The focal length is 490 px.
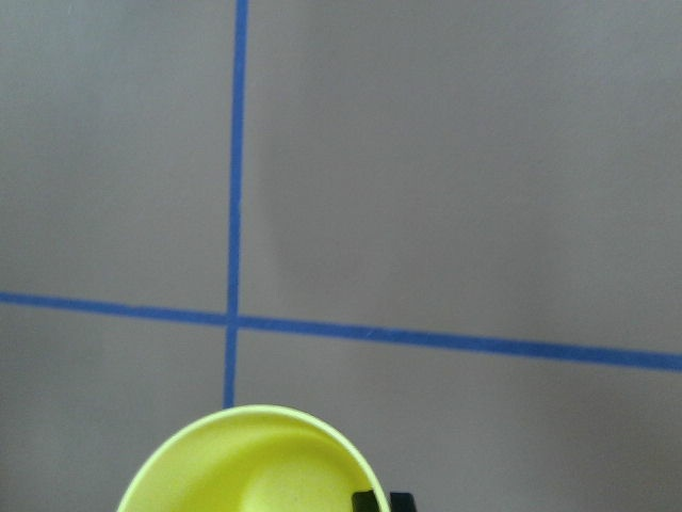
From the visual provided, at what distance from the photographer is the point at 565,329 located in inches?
13.11

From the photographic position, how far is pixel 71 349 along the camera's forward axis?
1.452 ft

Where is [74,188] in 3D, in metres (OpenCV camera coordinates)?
(-0.251, -0.062, 0.461)

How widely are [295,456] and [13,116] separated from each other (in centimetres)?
47.9

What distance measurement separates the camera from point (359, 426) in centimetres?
36.4

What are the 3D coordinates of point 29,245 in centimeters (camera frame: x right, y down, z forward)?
(-29.9, -0.8, 46.9)

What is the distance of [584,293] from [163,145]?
1.186ft

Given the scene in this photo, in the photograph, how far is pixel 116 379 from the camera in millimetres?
427

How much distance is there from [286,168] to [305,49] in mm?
100

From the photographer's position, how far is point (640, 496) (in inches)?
12.25

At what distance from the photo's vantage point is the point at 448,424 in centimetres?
34.8

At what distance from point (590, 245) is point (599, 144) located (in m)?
0.071

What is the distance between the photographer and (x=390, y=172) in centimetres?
37.7

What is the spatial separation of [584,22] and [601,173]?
0.110 m

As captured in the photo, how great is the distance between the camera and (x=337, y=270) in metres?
0.382

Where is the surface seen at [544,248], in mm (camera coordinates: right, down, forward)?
(141, -4, 342)

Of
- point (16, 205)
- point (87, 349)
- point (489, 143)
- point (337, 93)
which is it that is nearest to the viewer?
point (489, 143)

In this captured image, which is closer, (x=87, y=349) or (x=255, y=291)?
(x=255, y=291)

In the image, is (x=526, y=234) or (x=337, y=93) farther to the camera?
(x=337, y=93)

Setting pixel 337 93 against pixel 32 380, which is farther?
pixel 32 380

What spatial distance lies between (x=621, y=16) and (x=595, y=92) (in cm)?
5.6

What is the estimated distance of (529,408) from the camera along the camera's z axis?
0.334 m

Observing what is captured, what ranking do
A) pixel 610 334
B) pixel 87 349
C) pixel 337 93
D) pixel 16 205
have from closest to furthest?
pixel 610 334
pixel 337 93
pixel 87 349
pixel 16 205
